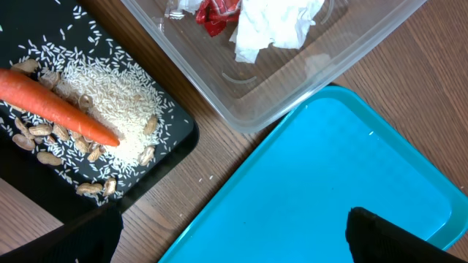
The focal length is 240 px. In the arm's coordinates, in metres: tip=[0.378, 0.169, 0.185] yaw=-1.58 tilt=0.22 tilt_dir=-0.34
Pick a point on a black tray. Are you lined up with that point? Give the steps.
Black tray: pixel (33, 18)
Spot straight below the gripper: (222, 121)
Gap right in the picture ≈ -0.190 m
Gap up in the picture ≈ 0.107 m
Picture right, in the arm's axes = (cos(yaw), sin(yaw)) = (cos(-1.58), sin(-1.58)) = (-0.009, -1.000)
Picture up, in the arm's axes = (-sin(yaw), cos(yaw)) = (1.000, -0.009)
Move = gap right × picture right + gap up × picture up = -0.190 × (-0.009, -1.000) + 0.107 × (1.000, -0.009) = (0.109, 0.189) m
Goal = tip + move = (0.378, 0.169) + (0.109, 0.189) = (0.487, 0.358) m
Length of the move = √(0.109² + 0.189²) = 0.218 m
Lined up (within 0.02 m)? 0.218 ≥ 0.02, so no
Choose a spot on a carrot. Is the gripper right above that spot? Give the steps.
Carrot: pixel (23, 92)
Spot straight below the gripper: (222, 121)
Gap right in the picture ≈ -0.191 m
Gap up in the picture ≈ 0.035 m
Picture right, in the arm's axes = (cos(yaw), sin(yaw)) = (cos(-1.58), sin(-1.58)) = (-0.009, -1.000)
Picture up, in the arm's axes = (-sin(yaw), cos(yaw)) = (1.000, -0.009)
Move = gap right × picture right + gap up × picture up = -0.191 × (-0.009, -1.000) + 0.035 × (1.000, -0.009) = (0.037, 0.191) m
Goal = tip + move = (0.378, 0.169) + (0.037, 0.191) = (0.415, 0.360) m
Length of the move = √(0.037² + 0.191²) = 0.195 m
Lined up (within 0.02 m)? 0.195 ≥ 0.02, so no
